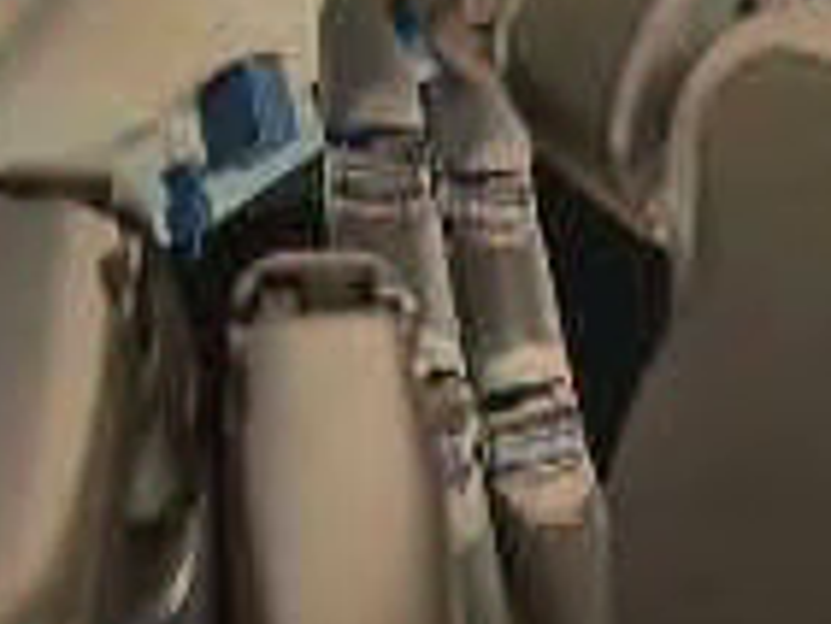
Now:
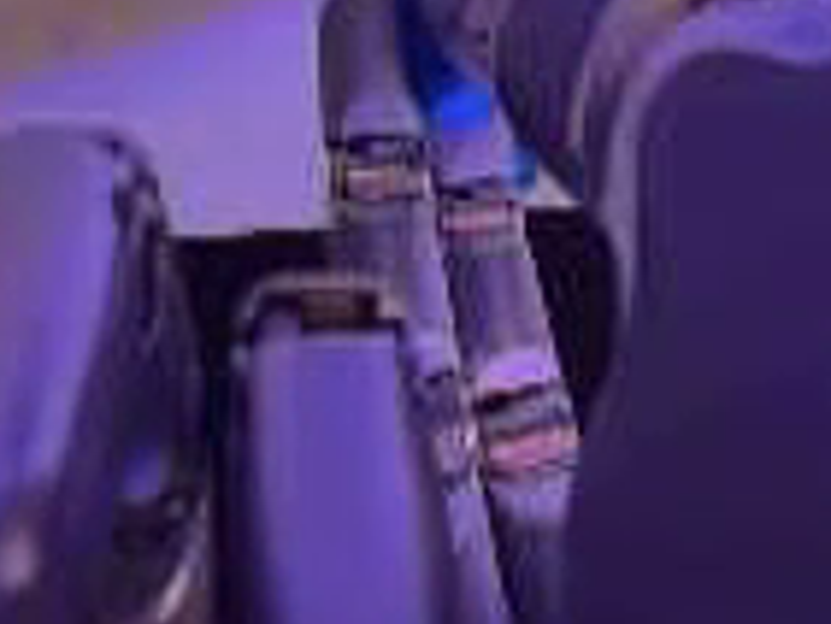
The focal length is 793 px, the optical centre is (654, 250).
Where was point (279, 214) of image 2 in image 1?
out of view
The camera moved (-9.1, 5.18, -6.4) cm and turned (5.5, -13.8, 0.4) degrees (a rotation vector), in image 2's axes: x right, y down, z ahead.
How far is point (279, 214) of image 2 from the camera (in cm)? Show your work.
Same point in image 1: out of view, so can't triangulate
Depth by eye ≈ 27.6 cm
